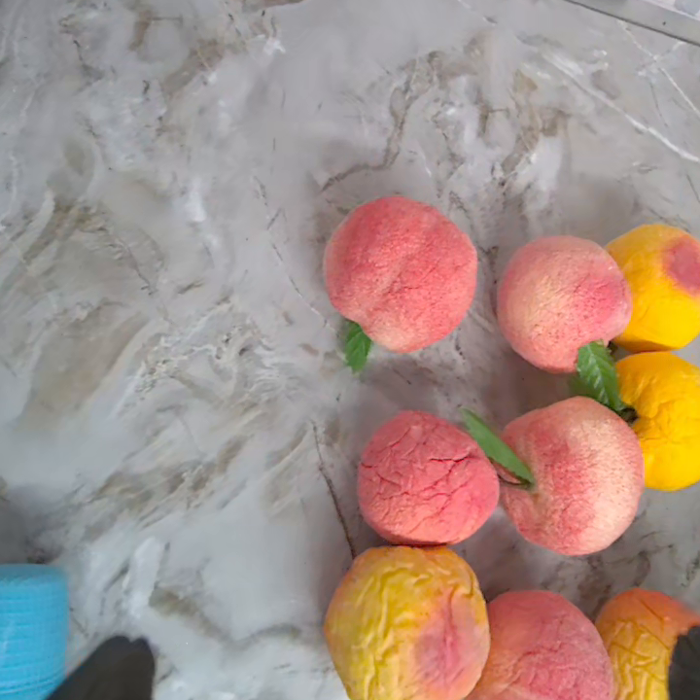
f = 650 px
- If the photo were cut vertically halfway between the pink peach at (x=562, y=303) and the pink-red peach at (x=400, y=255), would the pink peach at (x=562, y=303) be on the right or left piece?
a: right
b: left
- a
- If I crop a thin strip at a time from the left side, which of the pink-red peach at (x=400, y=255) or the pink peach at (x=562, y=303) stays in the picture longer?
a: the pink peach
b: the pink-red peach
- a
